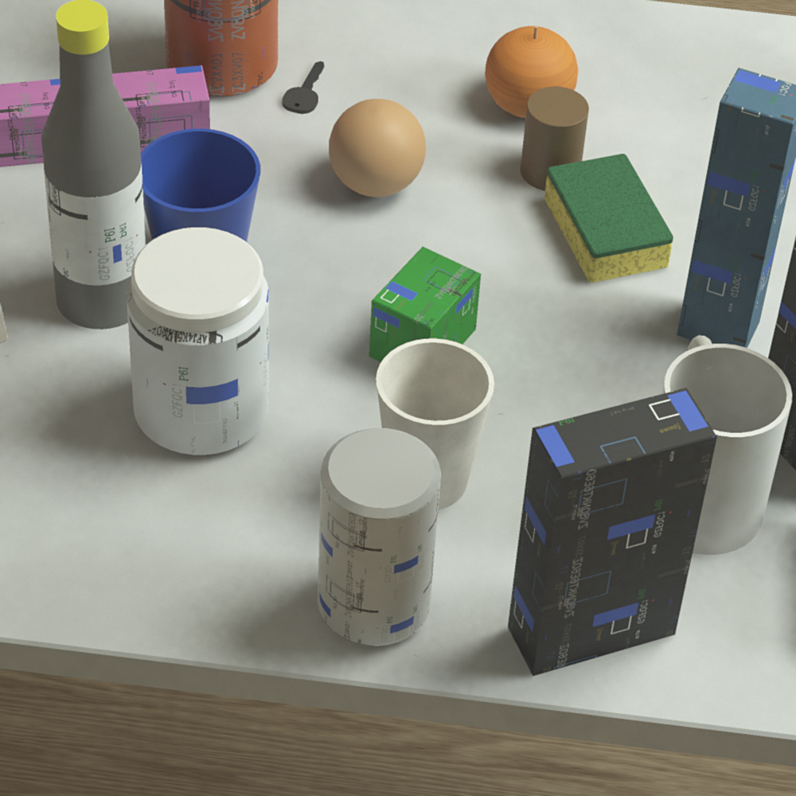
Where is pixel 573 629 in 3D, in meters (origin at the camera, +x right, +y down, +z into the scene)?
(0.099, 0.131, 1.319)

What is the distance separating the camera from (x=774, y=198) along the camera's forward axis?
1419mm

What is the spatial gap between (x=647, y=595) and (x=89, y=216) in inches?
16.43

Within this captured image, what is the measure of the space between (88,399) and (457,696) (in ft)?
1.04

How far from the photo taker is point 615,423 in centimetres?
123.9

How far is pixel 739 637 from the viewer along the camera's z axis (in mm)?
1365

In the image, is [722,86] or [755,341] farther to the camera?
[722,86]

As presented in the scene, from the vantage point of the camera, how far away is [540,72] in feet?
5.35

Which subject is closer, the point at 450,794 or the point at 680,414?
the point at 680,414

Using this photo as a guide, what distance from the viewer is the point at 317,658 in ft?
4.40

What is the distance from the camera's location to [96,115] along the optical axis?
4.587 ft

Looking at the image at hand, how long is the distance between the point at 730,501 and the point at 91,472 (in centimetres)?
38.8

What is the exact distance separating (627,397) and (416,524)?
26.5 cm

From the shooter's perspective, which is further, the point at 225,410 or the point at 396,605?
the point at 225,410

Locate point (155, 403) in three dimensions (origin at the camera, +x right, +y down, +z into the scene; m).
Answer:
(-0.147, 0.003, 1.414)

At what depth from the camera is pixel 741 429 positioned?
1.42 meters

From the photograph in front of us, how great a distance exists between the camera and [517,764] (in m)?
2.34
